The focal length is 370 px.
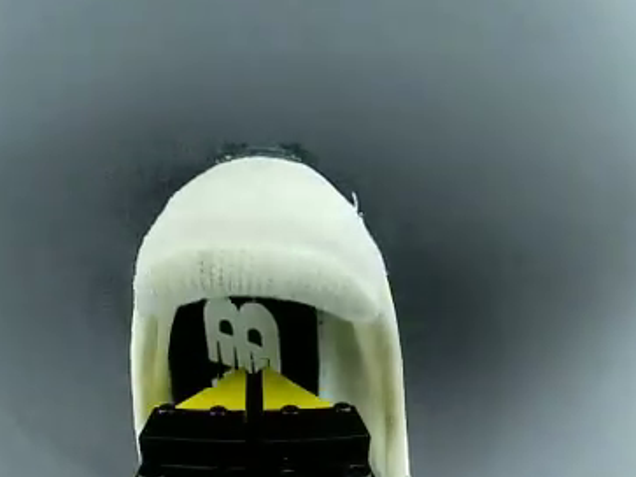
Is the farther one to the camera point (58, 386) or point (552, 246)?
point (552, 246)

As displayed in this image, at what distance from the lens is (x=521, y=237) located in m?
0.196

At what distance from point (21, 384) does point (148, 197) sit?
0.138 metres

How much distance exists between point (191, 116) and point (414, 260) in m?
0.131

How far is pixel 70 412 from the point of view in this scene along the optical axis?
0.510 ft

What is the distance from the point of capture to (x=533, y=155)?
0.198 metres

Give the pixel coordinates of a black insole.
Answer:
(240, 334)

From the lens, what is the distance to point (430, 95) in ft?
0.606

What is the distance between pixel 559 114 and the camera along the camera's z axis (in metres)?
0.203

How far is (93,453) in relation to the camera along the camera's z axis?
0.517 feet

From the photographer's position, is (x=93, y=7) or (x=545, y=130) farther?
(x=545, y=130)

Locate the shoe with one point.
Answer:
[260, 258]

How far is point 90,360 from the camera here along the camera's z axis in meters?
0.158

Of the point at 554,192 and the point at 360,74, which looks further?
the point at 554,192

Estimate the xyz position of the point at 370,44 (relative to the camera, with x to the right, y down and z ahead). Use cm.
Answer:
(3.2, -10.3, 17.9)

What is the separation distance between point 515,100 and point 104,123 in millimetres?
236

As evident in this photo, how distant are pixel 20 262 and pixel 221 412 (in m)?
0.154

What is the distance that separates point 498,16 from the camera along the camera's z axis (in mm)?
195

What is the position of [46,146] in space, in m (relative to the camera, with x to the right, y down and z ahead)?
(-0.140, -0.049, 0.151)
